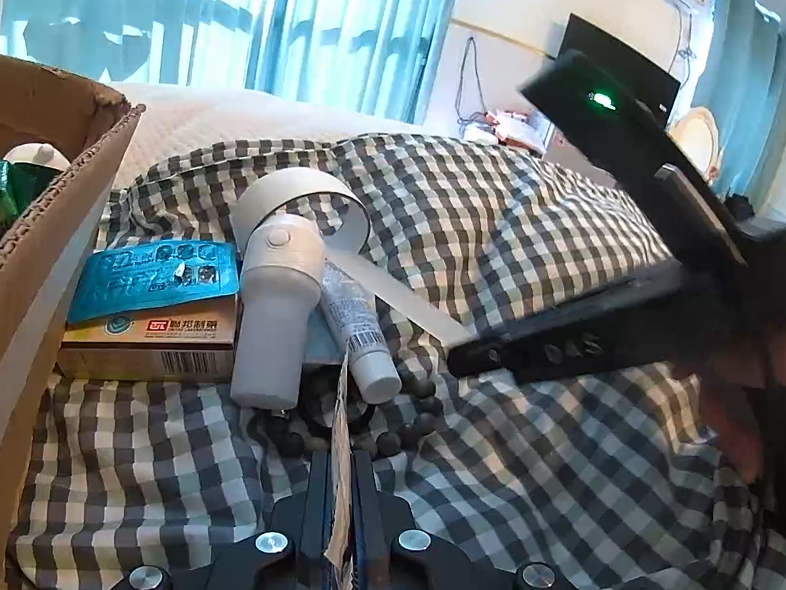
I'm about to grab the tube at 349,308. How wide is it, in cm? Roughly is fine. Something like 2 cm.
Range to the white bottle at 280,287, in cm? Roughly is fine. Estimated at 20 cm.
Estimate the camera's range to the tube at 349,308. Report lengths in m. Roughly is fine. I'd say 0.21 m.
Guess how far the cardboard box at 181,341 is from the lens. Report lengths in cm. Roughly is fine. Roughly 20 cm from the viewpoint.
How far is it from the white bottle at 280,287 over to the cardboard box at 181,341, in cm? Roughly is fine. 6 cm or so.
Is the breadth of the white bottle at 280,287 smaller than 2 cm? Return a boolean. False
